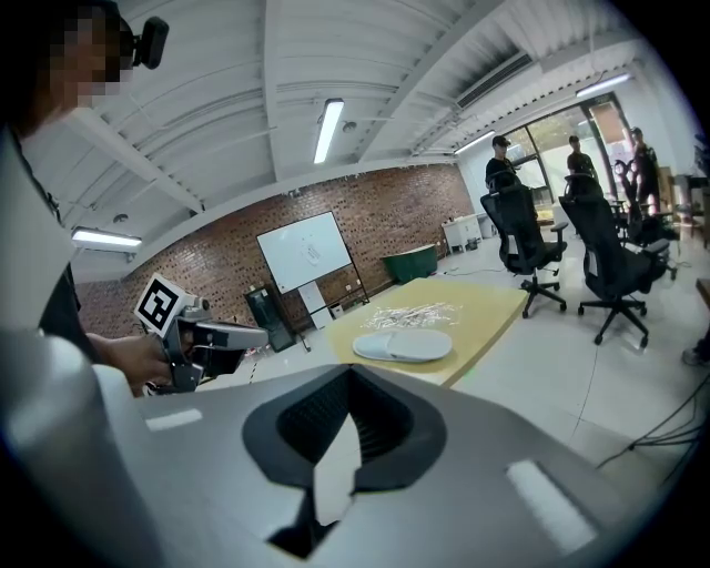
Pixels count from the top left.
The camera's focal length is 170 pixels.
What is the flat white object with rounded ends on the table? It looks like a white slipper.
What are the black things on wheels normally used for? Sitting at a desk
What is the distance between the camera and the surface at (362, 277) (m)? Answer in a sentence. The camera is separated from the surface at (362, 277) by 3.28 m.
Let me know the depth of the surface at (295, 347). Measure in m. Answer in a sentence. In camera coordinates, the surface at (295, 347) has a depth of 2.47 m.
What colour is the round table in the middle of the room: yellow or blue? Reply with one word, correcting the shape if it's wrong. Rectangular
Give me the range from the camera to the board @ (488, 305). Measure in m. Answer in a sentence. Seen from the camera, the board @ (488, 305) lies at a depth of 0.45 m.
Tell me: the surface at (469, 188) or the surface at (298, 208), which is nearer the camera? Answer in a sentence. The surface at (469, 188) and the surface at (298, 208) differ in depth, and the closer of them is the surface at (298, 208).
